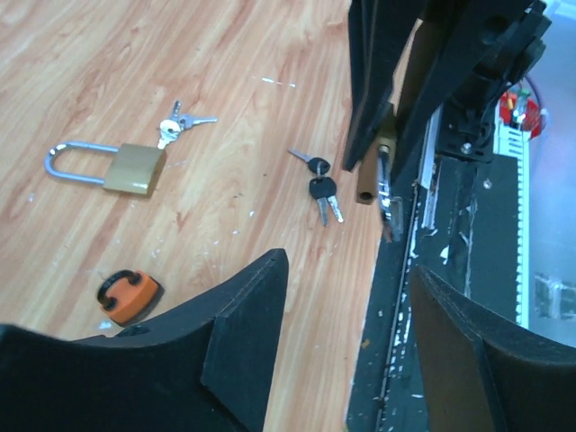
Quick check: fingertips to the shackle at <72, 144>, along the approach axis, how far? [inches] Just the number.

9.4

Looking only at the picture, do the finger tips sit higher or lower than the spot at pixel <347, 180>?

Lower

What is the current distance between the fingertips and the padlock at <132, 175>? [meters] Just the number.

0.327

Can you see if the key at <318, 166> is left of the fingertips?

Yes

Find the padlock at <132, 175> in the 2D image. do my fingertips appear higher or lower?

Lower

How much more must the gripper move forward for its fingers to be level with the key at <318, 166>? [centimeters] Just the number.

24.1

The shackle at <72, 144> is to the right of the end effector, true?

No

